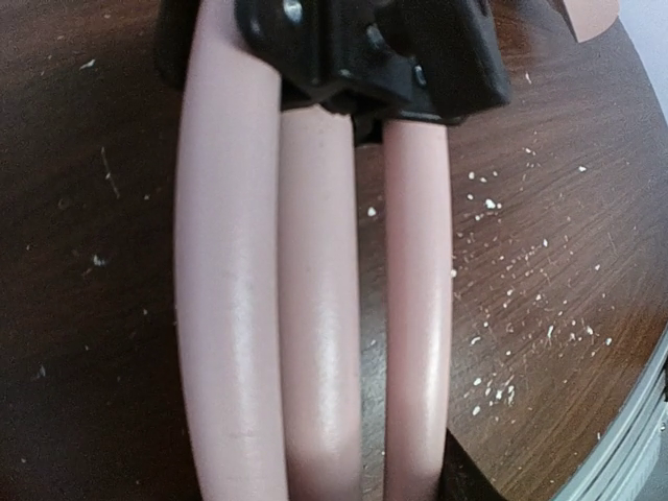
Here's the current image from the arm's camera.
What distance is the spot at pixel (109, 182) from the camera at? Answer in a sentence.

The spot at pixel (109, 182) is at a depth of 89 mm.

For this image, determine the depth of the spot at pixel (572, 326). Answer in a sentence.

Along the camera's viewing axis, the spot at pixel (572, 326) is 168 mm out.

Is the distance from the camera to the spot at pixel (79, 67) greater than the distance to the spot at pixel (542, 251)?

No.

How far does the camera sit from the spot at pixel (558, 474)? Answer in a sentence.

The z-distance from the camera to the spot at pixel (558, 474) is 160 mm.

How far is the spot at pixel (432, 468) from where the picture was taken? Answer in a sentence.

Judging by eye, the spot at pixel (432, 468) is 62 mm from the camera.

